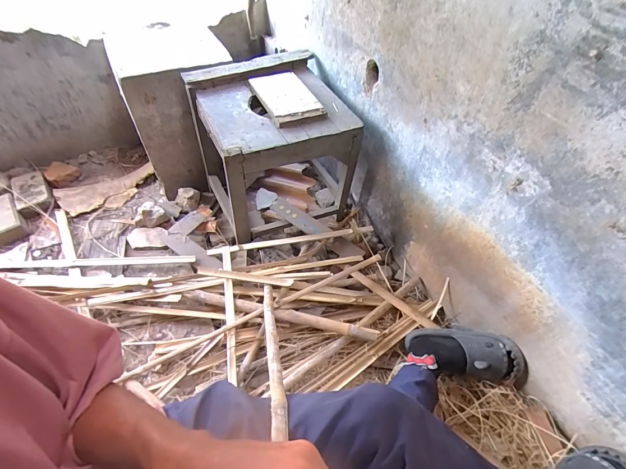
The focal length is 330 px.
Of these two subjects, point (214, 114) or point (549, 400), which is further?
point (214, 114)

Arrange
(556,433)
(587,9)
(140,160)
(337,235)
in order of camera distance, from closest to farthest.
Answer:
(587,9) < (556,433) < (337,235) < (140,160)

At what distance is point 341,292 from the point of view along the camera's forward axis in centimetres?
107.0

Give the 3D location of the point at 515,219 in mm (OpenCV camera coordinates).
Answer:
(442, -32, 727)

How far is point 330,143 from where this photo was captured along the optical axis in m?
0.970

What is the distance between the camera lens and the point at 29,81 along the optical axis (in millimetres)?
1185

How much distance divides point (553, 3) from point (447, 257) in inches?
23.88

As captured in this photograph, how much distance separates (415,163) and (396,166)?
0.260ft

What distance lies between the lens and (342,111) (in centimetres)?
102.7

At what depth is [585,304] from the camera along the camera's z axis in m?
0.655

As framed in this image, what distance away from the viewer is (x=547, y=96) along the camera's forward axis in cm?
58.6

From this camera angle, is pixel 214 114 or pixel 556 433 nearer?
pixel 556 433

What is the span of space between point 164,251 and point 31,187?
618 mm

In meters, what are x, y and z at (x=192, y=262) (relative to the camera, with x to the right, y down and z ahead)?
(-0.399, 0.092, 1.106)

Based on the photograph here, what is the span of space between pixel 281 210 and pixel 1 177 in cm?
105.9

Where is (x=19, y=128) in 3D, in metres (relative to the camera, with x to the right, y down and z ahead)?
(-1.110, -0.402, 1.262)

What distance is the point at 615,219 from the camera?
558 millimetres

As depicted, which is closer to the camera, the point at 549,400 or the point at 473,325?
the point at 549,400

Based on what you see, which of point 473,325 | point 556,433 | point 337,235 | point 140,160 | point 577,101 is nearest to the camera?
point 577,101

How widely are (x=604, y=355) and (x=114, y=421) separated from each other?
844 mm

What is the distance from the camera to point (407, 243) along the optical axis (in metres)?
1.106

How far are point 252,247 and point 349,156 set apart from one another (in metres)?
0.446

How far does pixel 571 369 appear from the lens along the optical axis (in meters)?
0.732
